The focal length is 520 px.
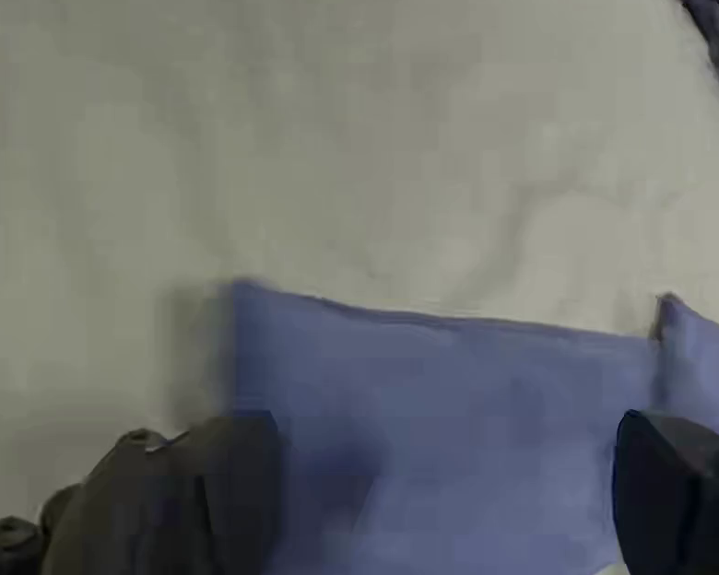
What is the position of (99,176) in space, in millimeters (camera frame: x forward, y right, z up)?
(153, -84, 31)

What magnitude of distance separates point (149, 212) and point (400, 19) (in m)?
0.185

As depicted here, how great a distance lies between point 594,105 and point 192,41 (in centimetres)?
34.8

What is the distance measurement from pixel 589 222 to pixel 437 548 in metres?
0.240

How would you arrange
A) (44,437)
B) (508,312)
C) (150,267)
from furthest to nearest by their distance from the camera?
(508,312) > (150,267) > (44,437)

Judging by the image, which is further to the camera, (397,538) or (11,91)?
(397,538)

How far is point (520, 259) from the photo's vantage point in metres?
0.271

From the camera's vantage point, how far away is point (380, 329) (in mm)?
197

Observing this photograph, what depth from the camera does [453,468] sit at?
197 mm

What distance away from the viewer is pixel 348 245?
0.206m

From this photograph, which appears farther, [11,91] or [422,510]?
[422,510]

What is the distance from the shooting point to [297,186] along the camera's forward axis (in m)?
0.199

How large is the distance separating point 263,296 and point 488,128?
0.592ft

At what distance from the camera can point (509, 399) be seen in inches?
8.81

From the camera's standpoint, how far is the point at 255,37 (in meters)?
0.202

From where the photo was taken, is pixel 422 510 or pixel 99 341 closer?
pixel 99 341

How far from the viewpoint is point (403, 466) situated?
185mm

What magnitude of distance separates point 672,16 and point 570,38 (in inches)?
27.98

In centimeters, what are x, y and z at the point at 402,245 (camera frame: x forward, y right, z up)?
(22.3, 1.8, 1.8)

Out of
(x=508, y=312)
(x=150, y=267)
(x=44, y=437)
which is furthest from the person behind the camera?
(x=508, y=312)

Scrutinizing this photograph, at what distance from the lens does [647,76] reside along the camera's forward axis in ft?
1.764

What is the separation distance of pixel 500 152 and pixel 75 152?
223 mm

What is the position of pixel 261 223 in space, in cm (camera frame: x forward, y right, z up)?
(18.5, -3.5, 2.2)
